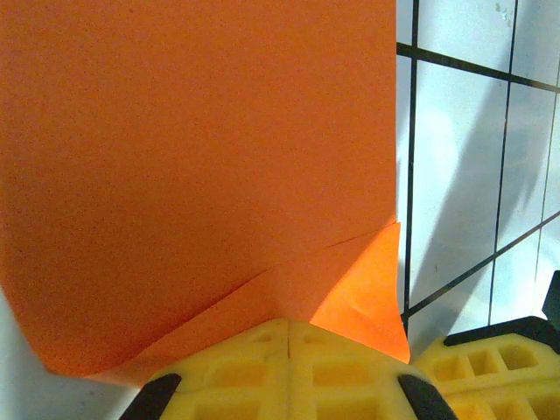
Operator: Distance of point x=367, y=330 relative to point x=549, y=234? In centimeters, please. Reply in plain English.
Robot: I get 26.0 centimeters.
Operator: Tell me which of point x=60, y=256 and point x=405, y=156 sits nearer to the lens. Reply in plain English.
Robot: Point x=60, y=256.
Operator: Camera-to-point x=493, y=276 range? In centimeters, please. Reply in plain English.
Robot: About 20.8 centimeters.
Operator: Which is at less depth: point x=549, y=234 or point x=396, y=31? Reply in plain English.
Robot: Point x=396, y=31 is nearer.
